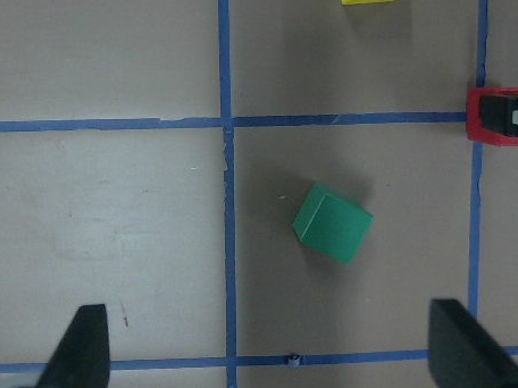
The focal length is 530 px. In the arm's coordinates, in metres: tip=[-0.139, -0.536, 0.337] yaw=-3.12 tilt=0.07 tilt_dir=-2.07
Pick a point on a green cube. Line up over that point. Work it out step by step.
Green cube: at (332, 225)
Spot straight below the gripper: (227, 166)
Offset right in the picture ~ 0.088 m
Offset up in the picture ~ -0.049 m
Picture right, in the arm's axes = (cos(yaw), sin(yaw)) = (cos(-3.12), sin(-3.12)) = (-1.000, -0.022)
Picture up, in the arm's axes = (-sin(yaw), cos(yaw)) = (0.022, -1.000)
Move = offset right * picture right + offset up * picture up = 0.088 * (-1.000, -0.022) + (-0.049) * (0.022, -1.000) = (-0.089, 0.047) m
Goal = tip + move = (-0.139, -0.536) + (-0.089, 0.047) = (-0.228, -0.489) m
Length of the move = sqrt((-0.089)**2 + 0.047**2) = 0.101 m
Lined up before the move (within 0.02 m)? 0.101 >= 0.02, so no
